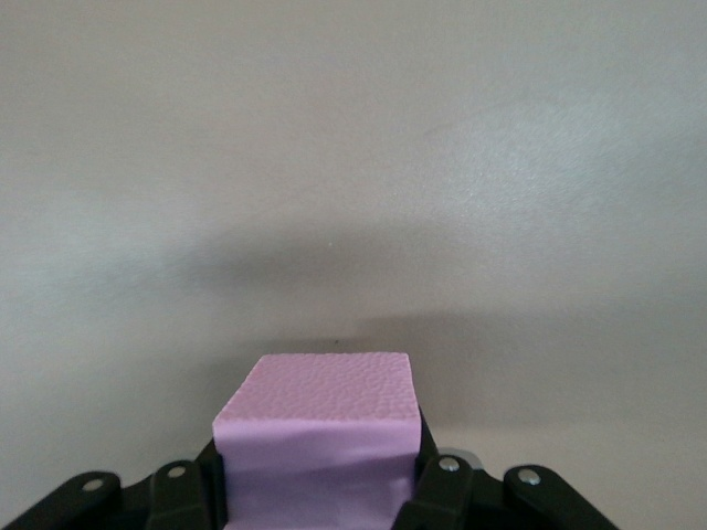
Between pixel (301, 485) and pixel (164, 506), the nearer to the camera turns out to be pixel (164, 506).
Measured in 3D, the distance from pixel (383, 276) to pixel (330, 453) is 5 inches.
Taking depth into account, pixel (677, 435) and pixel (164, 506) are 10 inches apart.
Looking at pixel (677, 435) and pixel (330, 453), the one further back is pixel (677, 435).
